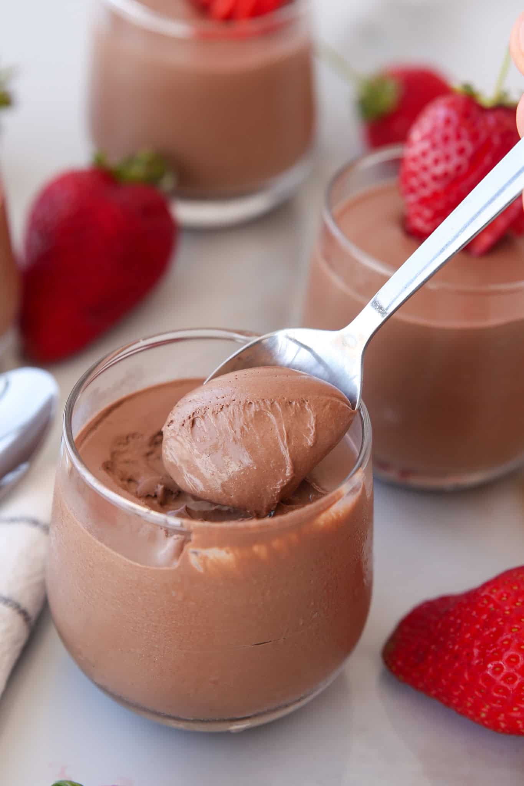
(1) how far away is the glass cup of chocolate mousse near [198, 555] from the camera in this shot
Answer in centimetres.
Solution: 27.6
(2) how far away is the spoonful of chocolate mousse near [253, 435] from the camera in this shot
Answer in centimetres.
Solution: 29.3
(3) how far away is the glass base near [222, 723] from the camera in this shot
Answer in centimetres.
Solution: 30.2
